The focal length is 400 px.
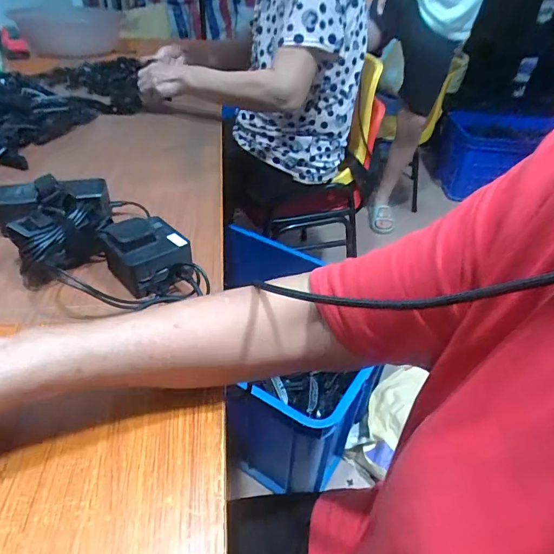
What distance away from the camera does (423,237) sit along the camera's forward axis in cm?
27.1

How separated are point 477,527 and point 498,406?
0.208 ft

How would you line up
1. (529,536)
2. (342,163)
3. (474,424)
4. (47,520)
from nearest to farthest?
(529,536) < (474,424) < (47,520) < (342,163)

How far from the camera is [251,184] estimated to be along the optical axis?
3.321 feet

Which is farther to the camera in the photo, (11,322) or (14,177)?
(14,177)

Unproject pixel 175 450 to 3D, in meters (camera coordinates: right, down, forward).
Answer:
(-0.076, 0.130, 0.302)

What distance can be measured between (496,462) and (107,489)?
24.7 centimetres

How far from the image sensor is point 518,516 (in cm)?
19.7

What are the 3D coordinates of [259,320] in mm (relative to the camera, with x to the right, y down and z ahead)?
(-13, 33, 310)

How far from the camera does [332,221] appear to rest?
1180 millimetres

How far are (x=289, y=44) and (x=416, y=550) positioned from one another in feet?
2.845

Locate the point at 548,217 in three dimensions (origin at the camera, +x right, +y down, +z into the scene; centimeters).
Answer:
(13.4, -2.9, 19.9)

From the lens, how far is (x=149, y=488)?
27.9 cm

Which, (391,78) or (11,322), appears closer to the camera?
(11,322)

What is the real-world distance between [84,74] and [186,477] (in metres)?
1.174

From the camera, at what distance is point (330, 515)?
0.426 m

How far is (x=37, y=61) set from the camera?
143.7 cm

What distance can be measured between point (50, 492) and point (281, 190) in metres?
0.879

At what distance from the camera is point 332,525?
1.363 ft

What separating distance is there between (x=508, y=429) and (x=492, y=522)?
4.7 centimetres

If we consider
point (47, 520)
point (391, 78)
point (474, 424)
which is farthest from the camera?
point (391, 78)

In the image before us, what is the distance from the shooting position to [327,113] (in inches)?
38.30

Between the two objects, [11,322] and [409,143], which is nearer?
[11,322]
